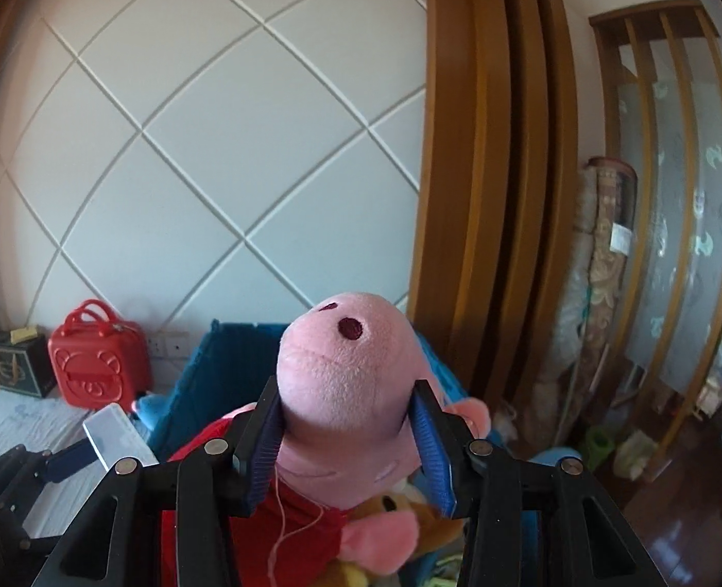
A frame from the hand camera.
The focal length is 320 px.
1. I need the actual distance from pixel (x=228, y=320) to pixel (x=297, y=254), not the on-screen one. (Unit: centimetres)
25.8 centimeters.
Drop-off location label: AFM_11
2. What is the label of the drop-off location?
The drop-off location label is AFM_11.
3. Looking at this photo, what's the depth of pixel (x=485, y=339)? (Unit: centimetres)
86.0 centimeters.
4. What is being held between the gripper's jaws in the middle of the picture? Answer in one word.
Plush
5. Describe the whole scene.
A black gripper is holding a pink stuffed toy with red clothing over a blue bin that has other soft toys in it. Behind it is a pale wall with a diamond pattern, with a red case and a dark box on the left. On the right are brown wooden slats, with rolled-up items standing behind them.
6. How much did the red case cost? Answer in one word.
Unknown
7. What is the distance between the camera and the pig plush located at (x=351, y=379)? (Unit: centimetres)
9.0 centimeters.
